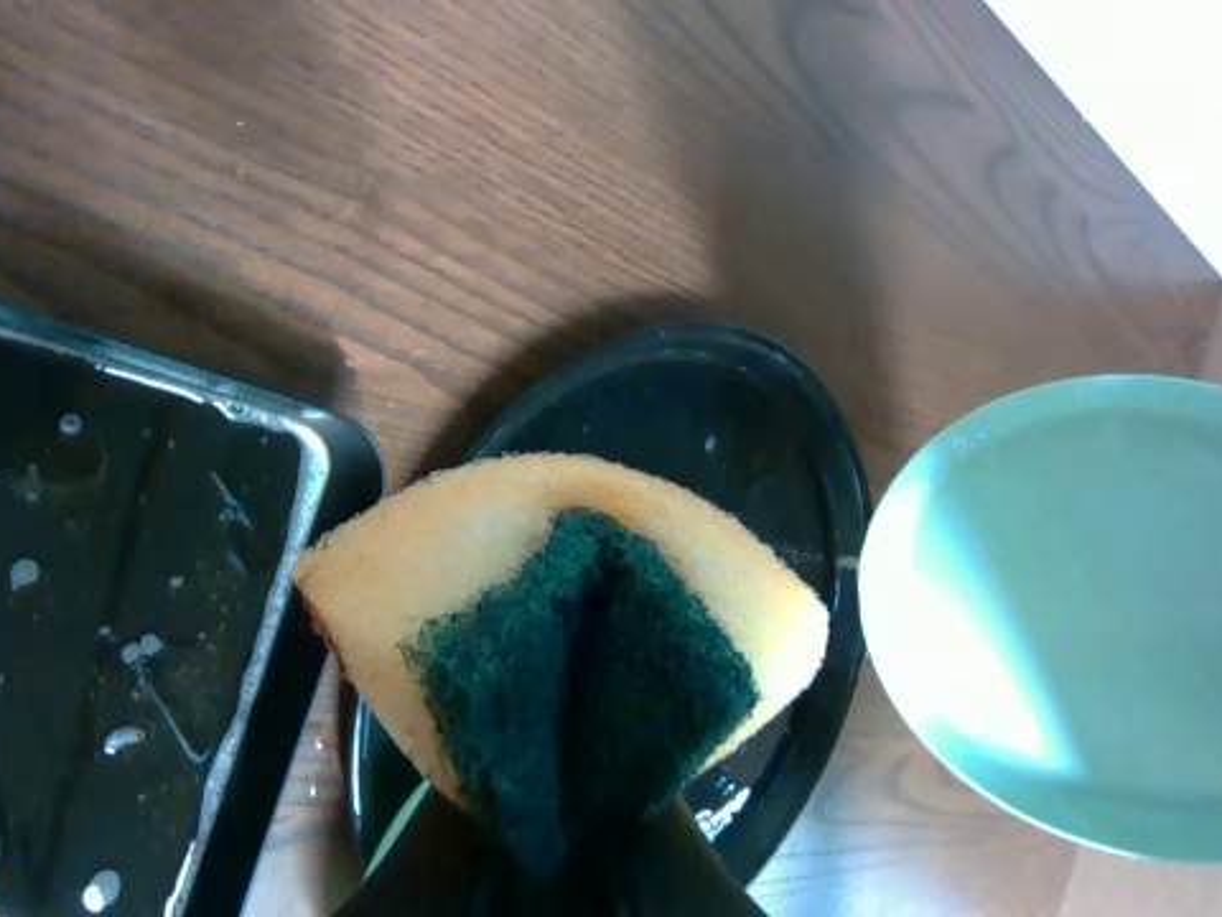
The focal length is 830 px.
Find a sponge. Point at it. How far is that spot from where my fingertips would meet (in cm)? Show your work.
Where the fingertips would meet: pixel (541, 752), depth ≈ 9.5 cm
Sponge: pixel (574, 627), depth ≈ 7.5 cm
Forward = object depth − fingertip depth = 7.5 − 9.5 = -2.0 cm
Right of the fingertips ≈ 0.3 cm
Down from the fingertips ≈ -1.8 cm
Total distance = √(forward² + right² + down²) = √((-2.0)² + 0.3² + (-1.8)²) = 2.7 cm
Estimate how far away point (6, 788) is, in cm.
27.3
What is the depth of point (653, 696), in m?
0.072
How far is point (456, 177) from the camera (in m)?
0.340
